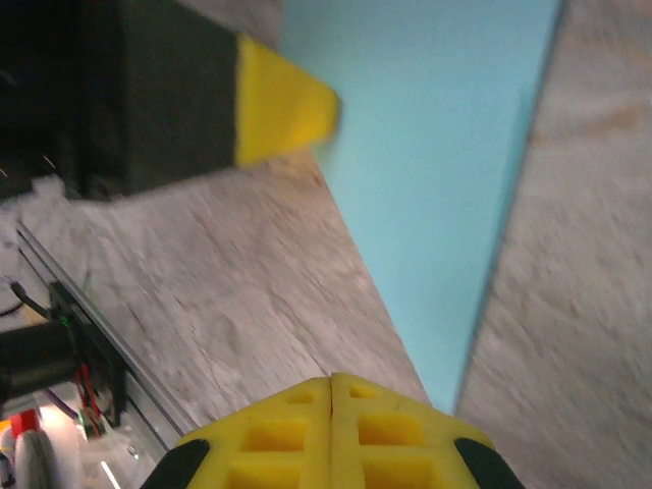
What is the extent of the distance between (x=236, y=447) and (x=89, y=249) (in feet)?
1.17

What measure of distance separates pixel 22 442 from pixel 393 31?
0.83 meters

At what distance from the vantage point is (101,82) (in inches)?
4.30

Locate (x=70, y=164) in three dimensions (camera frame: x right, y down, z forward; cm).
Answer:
(-7.5, -2.4, 11.6)

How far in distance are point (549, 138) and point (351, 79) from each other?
0.07 metres

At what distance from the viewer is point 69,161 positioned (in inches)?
4.54

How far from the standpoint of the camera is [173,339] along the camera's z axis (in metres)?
0.25

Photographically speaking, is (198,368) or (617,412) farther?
(198,368)

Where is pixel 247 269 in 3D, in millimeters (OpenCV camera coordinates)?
(-38, 11, 187)

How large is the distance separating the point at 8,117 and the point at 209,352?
157mm

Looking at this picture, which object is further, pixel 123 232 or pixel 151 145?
pixel 123 232

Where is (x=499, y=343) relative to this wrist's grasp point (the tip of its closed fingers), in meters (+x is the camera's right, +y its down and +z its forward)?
(0.046, -0.008, 0.014)

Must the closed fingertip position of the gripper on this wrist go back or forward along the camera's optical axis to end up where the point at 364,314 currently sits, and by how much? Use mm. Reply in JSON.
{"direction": "forward", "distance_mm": 47}

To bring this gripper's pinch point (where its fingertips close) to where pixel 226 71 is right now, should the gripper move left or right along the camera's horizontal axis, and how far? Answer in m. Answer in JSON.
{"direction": "left", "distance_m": 0.028}

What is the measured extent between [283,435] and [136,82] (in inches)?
3.74

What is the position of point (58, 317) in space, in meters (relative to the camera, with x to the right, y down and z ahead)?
(-0.289, 0.078, 0.424)

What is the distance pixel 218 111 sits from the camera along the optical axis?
110 millimetres

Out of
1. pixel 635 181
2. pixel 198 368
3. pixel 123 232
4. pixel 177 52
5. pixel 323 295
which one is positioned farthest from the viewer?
pixel 123 232

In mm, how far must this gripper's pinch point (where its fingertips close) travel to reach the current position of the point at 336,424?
25

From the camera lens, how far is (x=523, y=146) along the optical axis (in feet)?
0.32

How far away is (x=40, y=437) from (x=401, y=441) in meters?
0.82

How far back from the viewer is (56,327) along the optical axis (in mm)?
374

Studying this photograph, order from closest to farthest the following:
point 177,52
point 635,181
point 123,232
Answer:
point 635,181, point 177,52, point 123,232

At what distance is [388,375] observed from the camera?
0.446 feet

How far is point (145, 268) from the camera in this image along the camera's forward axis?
0.892ft

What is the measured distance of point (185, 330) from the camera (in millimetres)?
240

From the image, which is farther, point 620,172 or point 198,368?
point 198,368
